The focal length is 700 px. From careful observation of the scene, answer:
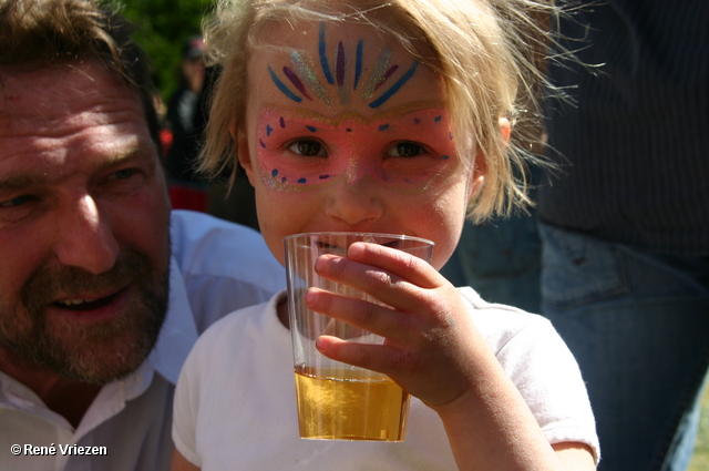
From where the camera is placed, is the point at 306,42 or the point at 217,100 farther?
the point at 217,100

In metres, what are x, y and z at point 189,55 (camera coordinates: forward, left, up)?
(7.95, 1.87, 2.04)

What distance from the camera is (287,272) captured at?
1453 mm

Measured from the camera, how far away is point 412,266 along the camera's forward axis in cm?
135

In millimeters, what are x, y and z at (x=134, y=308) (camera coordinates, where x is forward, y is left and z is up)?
(2434, 766, -255)

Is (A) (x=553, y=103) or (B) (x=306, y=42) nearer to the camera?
(B) (x=306, y=42)

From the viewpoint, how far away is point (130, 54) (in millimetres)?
2787

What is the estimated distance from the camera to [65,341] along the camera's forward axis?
7.78 feet

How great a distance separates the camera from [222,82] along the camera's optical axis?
2.14 m

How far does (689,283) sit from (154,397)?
2056 mm

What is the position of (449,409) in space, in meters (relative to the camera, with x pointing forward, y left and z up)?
(1.41, -0.19, -0.35)

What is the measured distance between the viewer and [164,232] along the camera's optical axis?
264 centimetres

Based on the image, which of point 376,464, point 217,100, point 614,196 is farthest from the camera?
point 614,196

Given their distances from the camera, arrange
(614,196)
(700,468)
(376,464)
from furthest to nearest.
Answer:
(700,468) → (614,196) → (376,464)

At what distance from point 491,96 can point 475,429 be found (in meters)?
0.89

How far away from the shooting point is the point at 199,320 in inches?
117

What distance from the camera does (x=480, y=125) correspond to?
5.98 ft

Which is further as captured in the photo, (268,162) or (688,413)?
(688,413)

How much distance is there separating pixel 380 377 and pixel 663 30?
5.57 ft

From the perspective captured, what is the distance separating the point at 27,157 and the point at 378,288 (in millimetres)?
1486

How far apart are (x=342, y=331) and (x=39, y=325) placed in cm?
144

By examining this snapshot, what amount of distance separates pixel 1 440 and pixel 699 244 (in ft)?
8.35

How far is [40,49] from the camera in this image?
94.0 inches
